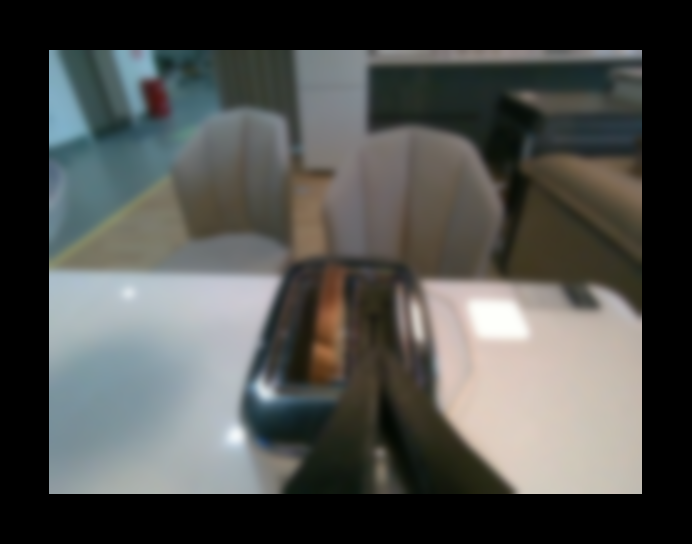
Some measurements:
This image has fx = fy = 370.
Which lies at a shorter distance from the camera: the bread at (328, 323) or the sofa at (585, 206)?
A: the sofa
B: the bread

B

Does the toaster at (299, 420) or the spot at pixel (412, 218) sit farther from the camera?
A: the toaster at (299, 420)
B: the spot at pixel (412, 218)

B

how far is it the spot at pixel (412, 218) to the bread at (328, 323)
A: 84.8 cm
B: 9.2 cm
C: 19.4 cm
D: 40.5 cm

A

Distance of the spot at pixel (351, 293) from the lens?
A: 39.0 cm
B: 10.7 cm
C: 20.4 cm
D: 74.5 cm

A

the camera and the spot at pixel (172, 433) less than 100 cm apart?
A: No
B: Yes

B

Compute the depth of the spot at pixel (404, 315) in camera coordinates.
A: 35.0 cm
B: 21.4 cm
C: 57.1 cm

A

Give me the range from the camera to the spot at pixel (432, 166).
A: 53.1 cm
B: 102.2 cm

B

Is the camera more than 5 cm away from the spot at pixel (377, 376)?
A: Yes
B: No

A

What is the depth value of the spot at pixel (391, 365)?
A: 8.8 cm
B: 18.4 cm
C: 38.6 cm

A

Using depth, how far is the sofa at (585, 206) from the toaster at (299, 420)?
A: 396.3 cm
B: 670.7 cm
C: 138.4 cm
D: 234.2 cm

C

